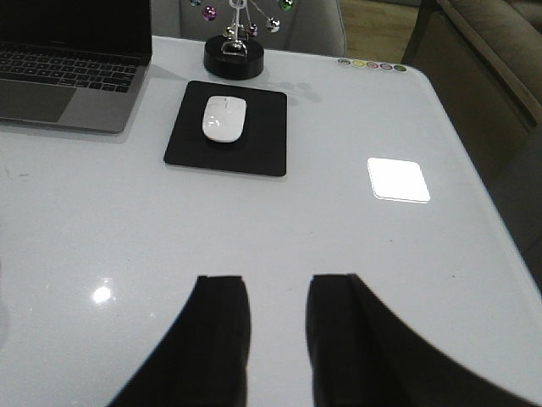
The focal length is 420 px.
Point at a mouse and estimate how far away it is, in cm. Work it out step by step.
Pixel: (223, 123)
Edges: (203, 115), (243, 122)
Size in the image = sqrt((243 - 203)^2 + (122 - 115)^2) = 41 px
Actual size: about 5.7 cm
Depth = focal length * actual size / size in the image = 420 * 5.7 / 41 = 58.4 cm
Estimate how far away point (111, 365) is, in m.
0.36
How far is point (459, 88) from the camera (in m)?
1.31
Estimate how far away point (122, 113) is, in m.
0.59
